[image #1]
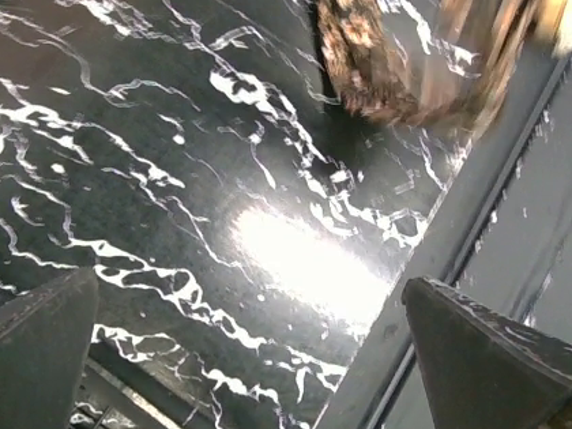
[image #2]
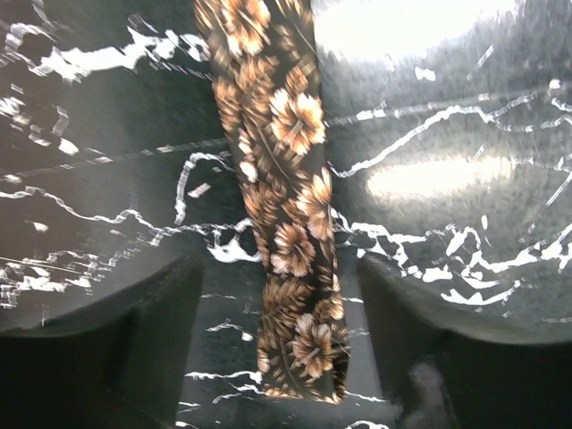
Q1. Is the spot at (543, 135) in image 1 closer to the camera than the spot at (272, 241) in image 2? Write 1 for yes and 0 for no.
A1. 0

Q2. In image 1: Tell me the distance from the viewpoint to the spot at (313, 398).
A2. About 38.5 cm

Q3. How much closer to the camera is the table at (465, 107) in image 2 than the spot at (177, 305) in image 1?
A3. 22.8 cm

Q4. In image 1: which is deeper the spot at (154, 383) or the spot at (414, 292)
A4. The spot at (154, 383)

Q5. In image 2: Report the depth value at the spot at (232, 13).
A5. About 13.7 cm

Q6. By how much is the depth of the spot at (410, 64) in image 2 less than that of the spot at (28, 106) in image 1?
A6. 23.8 cm

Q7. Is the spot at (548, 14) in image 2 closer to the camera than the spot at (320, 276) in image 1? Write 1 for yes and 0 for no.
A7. 1

